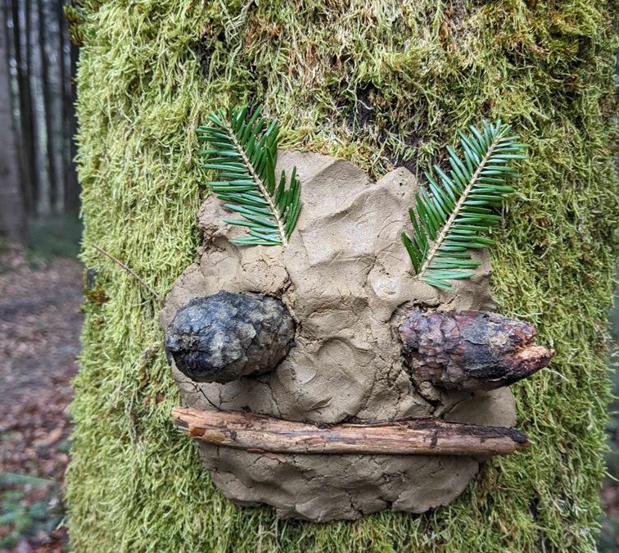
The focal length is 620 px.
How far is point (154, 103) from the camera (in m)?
0.32
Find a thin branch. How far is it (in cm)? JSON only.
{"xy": [128, 271], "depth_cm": 32.7}
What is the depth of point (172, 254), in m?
0.32
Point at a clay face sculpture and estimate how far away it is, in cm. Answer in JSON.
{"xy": [334, 348], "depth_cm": 28.1}
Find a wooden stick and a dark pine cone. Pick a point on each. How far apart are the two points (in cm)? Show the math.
Wooden stick: at (346, 434), depth ≈ 27.7 cm
Dark pine cone: at (229, 336), depth ≈ 25.3 cm
Difference across the image ≈ 6.8 cm
Depth difference = 27.7 − 25.3 = 2.4 cm
Straight-line distance = √(difference across the image² + depth difference²) = √(6.8² + 2.4²) = 7.2 cm
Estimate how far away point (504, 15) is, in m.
0.30
